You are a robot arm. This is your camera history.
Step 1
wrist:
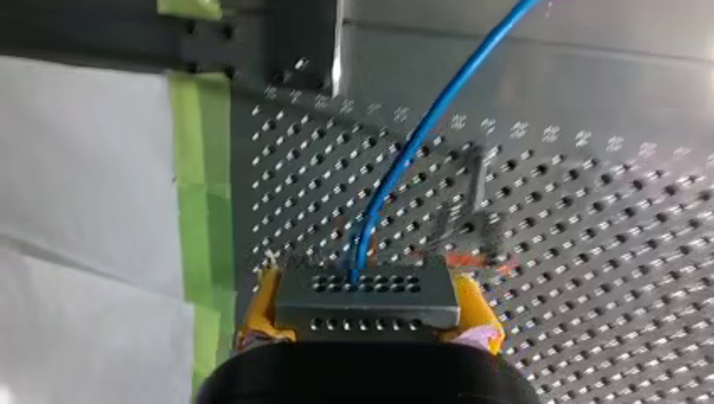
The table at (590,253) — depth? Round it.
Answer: 36 cm
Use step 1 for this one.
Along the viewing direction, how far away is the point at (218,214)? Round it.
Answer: 43 cm
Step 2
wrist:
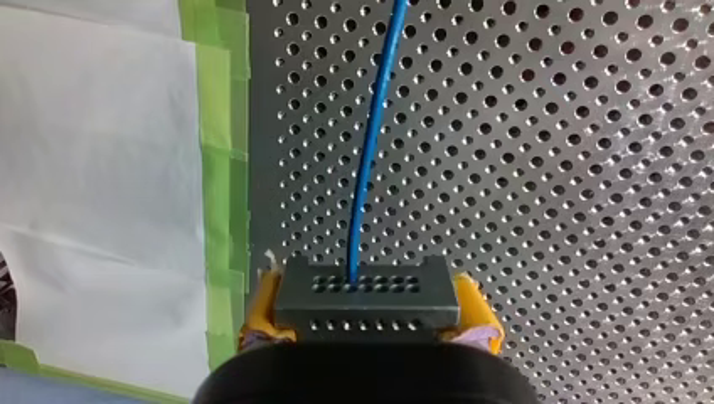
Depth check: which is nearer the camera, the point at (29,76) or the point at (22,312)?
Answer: The point at (29,76)
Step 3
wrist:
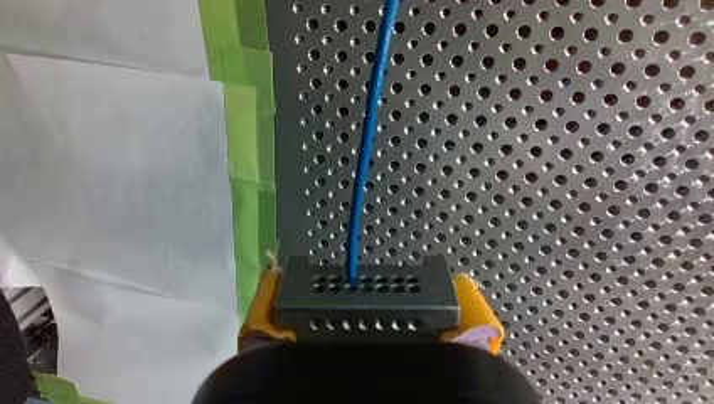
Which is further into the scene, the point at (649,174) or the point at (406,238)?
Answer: The point at (406,238)
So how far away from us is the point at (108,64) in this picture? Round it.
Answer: 41 cm
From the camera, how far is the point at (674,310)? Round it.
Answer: 40 cm
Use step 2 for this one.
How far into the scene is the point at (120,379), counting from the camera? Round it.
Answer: 62 cm
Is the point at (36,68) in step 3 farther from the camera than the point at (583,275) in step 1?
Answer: Yes
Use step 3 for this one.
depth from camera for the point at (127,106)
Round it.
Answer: 42 cm
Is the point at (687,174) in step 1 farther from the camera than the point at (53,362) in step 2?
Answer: No
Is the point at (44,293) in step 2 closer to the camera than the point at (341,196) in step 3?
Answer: No
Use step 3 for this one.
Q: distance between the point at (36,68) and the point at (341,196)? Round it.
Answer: 28 cm
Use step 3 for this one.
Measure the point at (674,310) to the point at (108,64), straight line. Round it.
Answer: 49 cm
